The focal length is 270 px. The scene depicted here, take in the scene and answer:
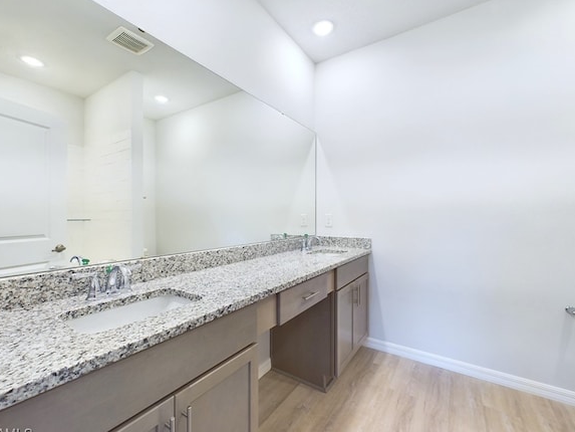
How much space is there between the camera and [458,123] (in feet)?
6.69

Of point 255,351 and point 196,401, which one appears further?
point 255,351

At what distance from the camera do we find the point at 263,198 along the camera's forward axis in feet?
7.23

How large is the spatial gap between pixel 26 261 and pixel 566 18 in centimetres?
312

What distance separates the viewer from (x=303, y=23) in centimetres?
209

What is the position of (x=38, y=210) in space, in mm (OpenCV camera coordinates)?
(-908, -22, 946)

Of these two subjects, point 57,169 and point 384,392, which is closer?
point 57,169

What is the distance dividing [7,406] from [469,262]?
2389mm

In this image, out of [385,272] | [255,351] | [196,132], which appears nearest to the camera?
[255,351]

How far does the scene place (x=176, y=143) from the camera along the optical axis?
4.80 ft

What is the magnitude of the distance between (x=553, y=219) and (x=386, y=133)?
1.23 m

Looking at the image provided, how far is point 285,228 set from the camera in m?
2.42

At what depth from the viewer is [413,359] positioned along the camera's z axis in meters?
2.24

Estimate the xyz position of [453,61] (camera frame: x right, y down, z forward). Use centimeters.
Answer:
(125, -117, 205)

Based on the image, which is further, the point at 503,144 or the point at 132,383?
the point at 503,144

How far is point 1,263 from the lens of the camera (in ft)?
2.82

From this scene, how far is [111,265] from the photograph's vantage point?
1119mm

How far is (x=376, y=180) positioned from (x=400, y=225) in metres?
0.43

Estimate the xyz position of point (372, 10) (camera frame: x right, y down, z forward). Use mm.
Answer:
(630, -1531, 1982)

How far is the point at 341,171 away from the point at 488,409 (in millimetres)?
1900

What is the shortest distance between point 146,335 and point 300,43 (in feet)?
8.31

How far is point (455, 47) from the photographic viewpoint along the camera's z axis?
205 centimetres

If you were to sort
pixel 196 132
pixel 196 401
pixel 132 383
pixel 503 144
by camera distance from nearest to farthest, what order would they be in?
pixel 132 383
pixel 196 401
pixel 196 132
pixel 503 144
